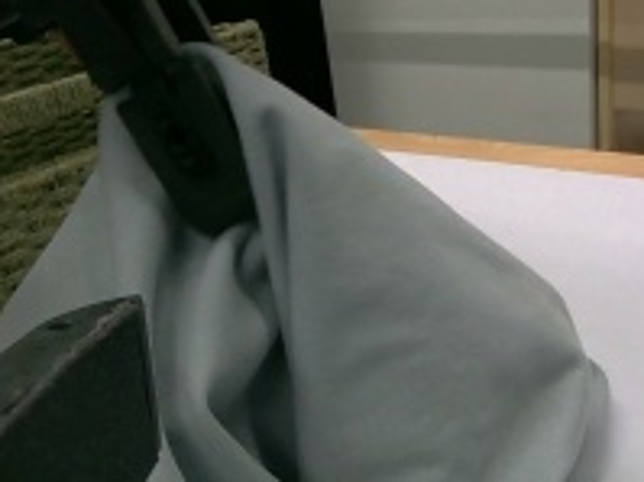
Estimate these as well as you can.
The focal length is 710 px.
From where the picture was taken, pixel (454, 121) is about 1744mm away.
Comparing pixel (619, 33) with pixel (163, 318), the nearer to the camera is pixel (163, 318).
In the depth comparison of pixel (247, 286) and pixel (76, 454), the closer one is pixel (76, 454).
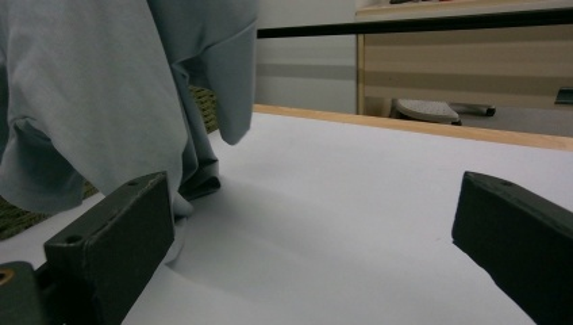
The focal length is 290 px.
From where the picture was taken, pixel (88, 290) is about 54mm away.
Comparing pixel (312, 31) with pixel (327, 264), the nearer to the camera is pixel (327, 264).
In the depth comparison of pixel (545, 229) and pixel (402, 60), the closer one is pixel (545, 229).
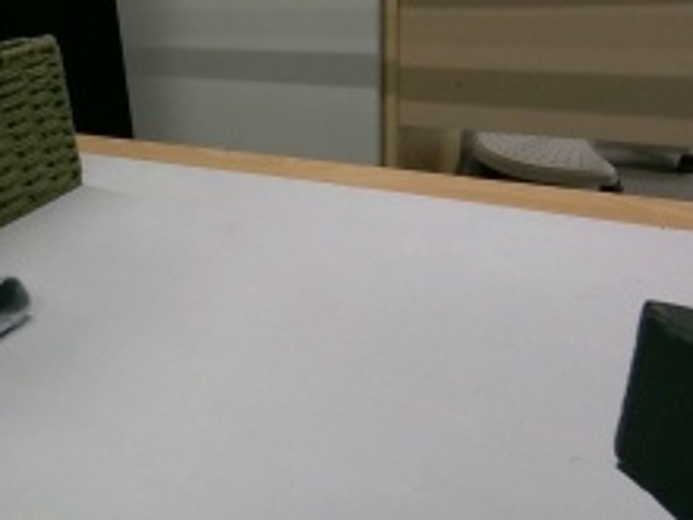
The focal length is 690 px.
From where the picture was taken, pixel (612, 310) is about 363mm away.
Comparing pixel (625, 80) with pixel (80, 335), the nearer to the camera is pixel (80, 335).
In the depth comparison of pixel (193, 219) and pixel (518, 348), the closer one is pixel (518, 348).
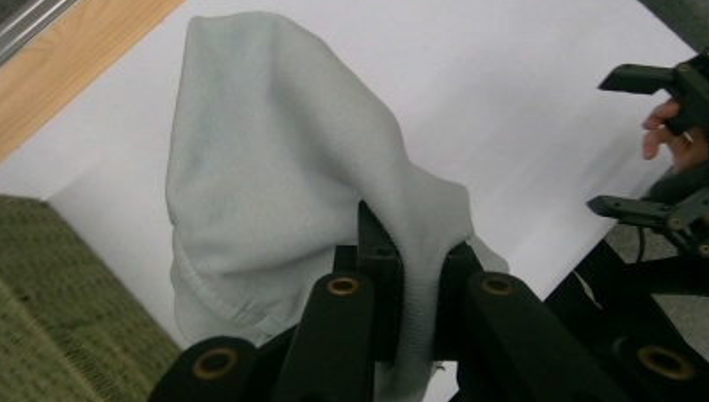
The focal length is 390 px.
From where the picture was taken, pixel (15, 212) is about 348mm away.
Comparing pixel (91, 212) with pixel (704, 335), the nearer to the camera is pixel (91, 212).
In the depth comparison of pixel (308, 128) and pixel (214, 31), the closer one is pixel (308, 128).
